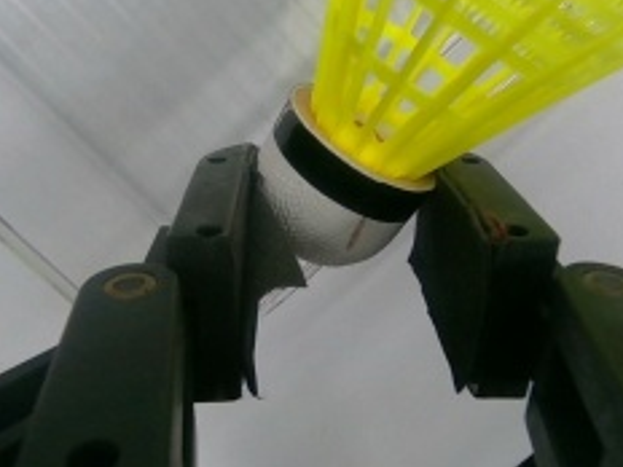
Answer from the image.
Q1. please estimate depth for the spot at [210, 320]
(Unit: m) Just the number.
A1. 0.080

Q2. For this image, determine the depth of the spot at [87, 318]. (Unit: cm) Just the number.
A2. 6.9

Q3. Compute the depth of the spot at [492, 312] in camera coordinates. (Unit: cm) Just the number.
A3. 8.1

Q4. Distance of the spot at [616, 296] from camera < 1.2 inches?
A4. no

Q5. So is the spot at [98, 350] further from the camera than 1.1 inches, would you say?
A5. yes

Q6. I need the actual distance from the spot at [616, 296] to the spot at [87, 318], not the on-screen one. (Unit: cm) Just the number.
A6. 6.6

